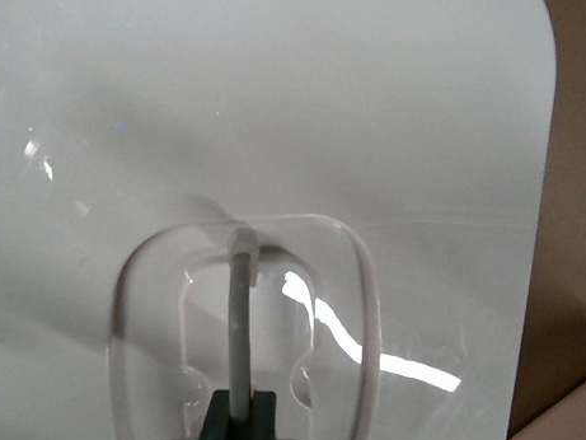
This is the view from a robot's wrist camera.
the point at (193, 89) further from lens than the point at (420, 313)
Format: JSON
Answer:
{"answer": false}
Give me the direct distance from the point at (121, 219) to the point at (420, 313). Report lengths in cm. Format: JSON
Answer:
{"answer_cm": 13.2}
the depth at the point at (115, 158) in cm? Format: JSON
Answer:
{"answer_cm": 18.4}
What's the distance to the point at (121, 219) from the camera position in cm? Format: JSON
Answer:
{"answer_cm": 19.0}
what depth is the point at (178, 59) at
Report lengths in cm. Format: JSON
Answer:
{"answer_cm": 17.7}
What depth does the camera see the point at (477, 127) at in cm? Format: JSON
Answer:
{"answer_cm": 19.4}
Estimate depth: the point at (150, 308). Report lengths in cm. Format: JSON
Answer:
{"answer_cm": 19.7}
